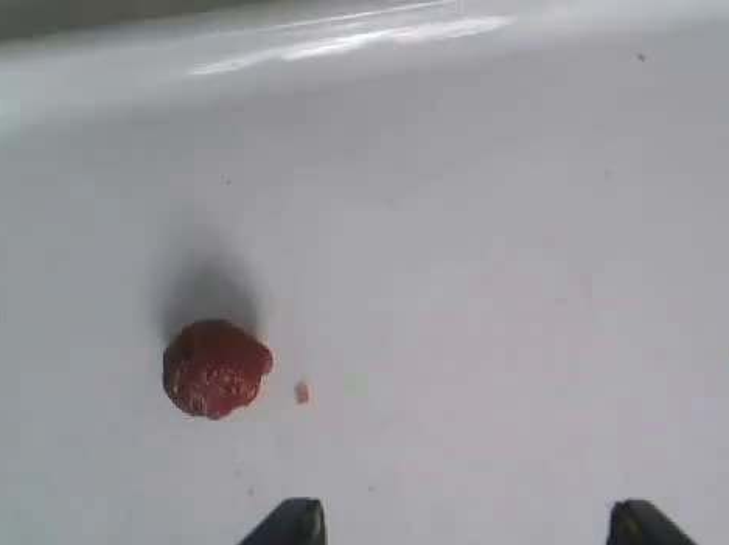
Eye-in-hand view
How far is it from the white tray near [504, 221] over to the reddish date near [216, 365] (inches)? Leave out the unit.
3.4
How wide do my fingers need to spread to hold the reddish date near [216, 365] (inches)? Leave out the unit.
1.0
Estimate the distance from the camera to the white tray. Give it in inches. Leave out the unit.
8.4
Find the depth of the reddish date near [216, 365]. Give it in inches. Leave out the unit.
7.2
